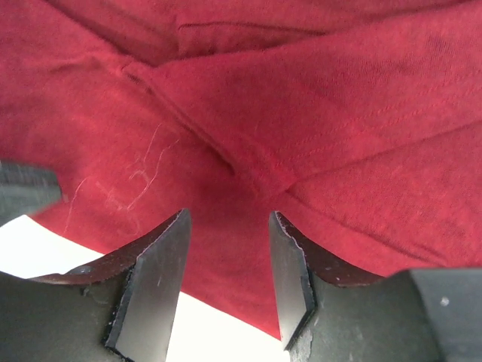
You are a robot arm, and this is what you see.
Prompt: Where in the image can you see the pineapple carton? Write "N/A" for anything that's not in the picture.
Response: N/A

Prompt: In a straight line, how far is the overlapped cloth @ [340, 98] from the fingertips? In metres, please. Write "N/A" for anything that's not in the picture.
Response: approx. 0.079 meters

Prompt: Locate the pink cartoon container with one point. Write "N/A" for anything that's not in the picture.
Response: N/A

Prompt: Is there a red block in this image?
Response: no

